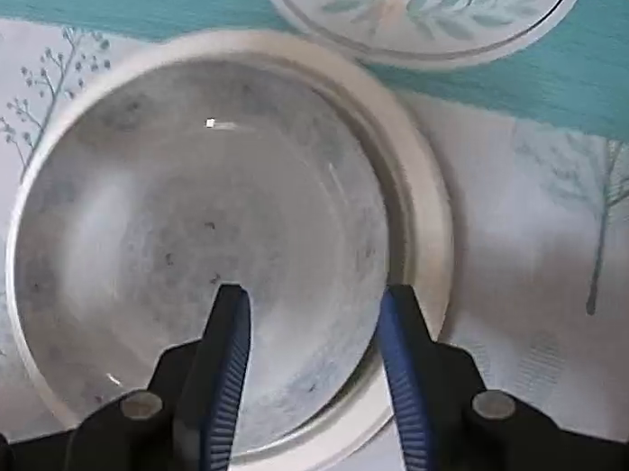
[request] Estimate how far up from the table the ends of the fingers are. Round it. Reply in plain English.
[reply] The fingertips are 11 centimeters off the table.
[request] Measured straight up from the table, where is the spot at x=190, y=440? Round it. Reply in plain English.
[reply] Relative to the table, the height of the spot at x=190, y=440 is 17 centimeters.
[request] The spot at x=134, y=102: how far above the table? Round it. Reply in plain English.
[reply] Measured up from the table, the spot at x=134, y=102 is at 3 centimeters.
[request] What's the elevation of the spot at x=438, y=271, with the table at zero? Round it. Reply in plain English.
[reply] Relative to the table, the height of the spot at x=438, y=271 is 2 centimeters.
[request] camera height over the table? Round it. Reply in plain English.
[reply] The camera is 24 centimeters above the table.
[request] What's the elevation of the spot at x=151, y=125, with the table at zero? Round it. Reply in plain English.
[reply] The spot at x=151, y=125 is 2 centimeters above the table.
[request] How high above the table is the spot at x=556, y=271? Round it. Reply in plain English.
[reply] Relative to the table, the height of the spot at x=556, y=271 is 0 centimeters.
